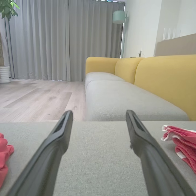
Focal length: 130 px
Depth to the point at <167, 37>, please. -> About 1.82 meters
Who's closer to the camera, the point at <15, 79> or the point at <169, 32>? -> The point at <169, 32>
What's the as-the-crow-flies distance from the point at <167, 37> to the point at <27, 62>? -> About 3.25 meters
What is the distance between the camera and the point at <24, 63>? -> About 3.50 meters
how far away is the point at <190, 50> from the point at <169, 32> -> About 0.72 meters
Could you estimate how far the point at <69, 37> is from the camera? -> About 3.48 meters
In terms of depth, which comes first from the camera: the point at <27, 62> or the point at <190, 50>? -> The point at <190, 50>
